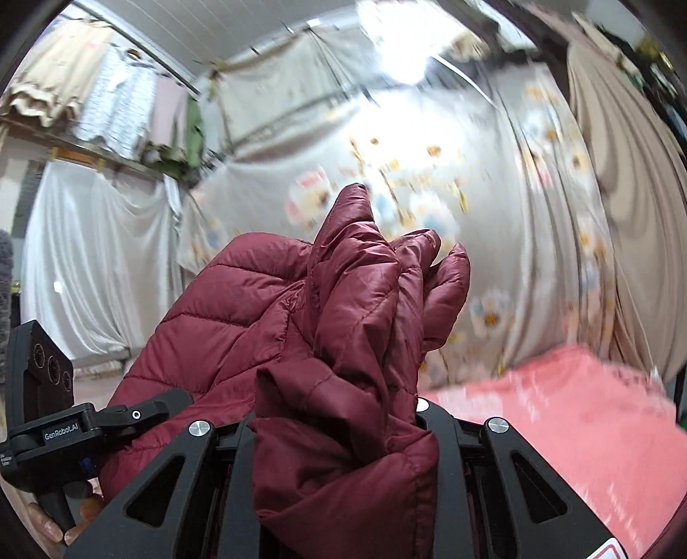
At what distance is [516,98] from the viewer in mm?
667

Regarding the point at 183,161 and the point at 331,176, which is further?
the point at 183,161

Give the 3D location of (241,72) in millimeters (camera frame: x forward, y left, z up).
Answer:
(1027, 583, 1206)

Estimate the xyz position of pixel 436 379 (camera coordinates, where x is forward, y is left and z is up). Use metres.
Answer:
(0.897, -0.332, -0.331)

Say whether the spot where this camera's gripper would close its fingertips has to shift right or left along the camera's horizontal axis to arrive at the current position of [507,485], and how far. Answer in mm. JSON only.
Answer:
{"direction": "right", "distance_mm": 38}

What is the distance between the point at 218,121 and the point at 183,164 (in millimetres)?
285

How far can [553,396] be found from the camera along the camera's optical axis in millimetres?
569

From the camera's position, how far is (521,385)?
0.710 m

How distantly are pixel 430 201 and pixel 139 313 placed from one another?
110.4 centimetres

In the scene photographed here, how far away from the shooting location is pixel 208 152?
40.55 inches

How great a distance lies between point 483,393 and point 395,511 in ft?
2.992

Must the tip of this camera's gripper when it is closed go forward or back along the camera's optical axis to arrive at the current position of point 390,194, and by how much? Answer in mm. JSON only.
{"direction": "forward", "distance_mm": 686}

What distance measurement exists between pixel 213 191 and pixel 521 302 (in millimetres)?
1248

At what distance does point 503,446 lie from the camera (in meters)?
0.056

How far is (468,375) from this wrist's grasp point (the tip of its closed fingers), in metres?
0.905

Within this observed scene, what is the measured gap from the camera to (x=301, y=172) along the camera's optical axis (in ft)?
2.800

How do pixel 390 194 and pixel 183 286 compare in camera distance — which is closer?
pixel 390 194

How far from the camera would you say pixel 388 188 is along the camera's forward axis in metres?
0.814

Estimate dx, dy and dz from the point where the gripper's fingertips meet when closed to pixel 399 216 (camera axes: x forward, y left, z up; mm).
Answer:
(690, -174, 269)

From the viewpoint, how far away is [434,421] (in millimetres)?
75

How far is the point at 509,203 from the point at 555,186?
0.203m

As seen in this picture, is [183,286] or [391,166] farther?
[183,286]

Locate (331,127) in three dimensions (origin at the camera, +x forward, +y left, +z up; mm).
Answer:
(823, 51, 576)

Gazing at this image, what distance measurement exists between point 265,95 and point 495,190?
1.077 metres

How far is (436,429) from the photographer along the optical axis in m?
0.071
